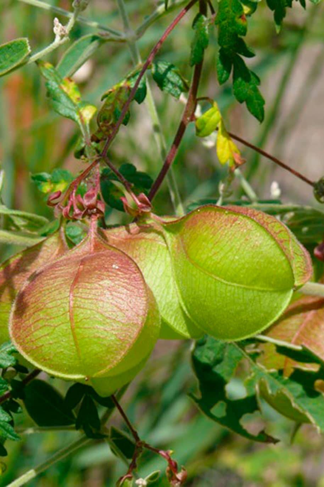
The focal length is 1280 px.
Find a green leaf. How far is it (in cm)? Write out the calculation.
Pixel: (216, 382)
Edges: (201, 338), (249, 438)
Size in pixels = √((249 - 201)² + (438 - 338)²) = 111 px
Actual size ≈ 2.2 cm
Depth = focal length · actual size / size in pixels = 1280 · 2.2 / 111 = 25.4 cm
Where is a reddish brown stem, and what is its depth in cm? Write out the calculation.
Pixel: (179, 131)
Edges: (151, 200), (202, 63)
Size in pixels = √((202 - 151)² + (200 - 63)²) = 146 px
Actual size ≈ 2.6 cm
Depth = focal length · actual size / size in pixels = 1280 · 2.6 / 146 = 22.8 cm
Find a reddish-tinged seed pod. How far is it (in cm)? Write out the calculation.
Pixel: (87, 315)
Edges: (11, 337), (152, 295)
Size in pixels = √((152 - 11)² + (337 - 295)²) = 147 px
Actual size ≈ 2.3 cm
Depth = focal length · actual size / size in pixels = 1280 · 2.3 / 147 = 20.0 cm
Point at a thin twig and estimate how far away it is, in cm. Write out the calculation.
Pixel: (272, 158)
Edges: (229, 132), (313, 183)
Size in pixels = √((313 - 229)² + (183 - 132)²) = 98 px
Actual size ≈ 1.9 cm
Depth = focal length · actual size / size in pixels = 1280 · 1.9 / 98 = 24.8 cm
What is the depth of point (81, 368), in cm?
20.0
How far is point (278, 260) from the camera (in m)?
0.203
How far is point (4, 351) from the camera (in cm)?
21.4
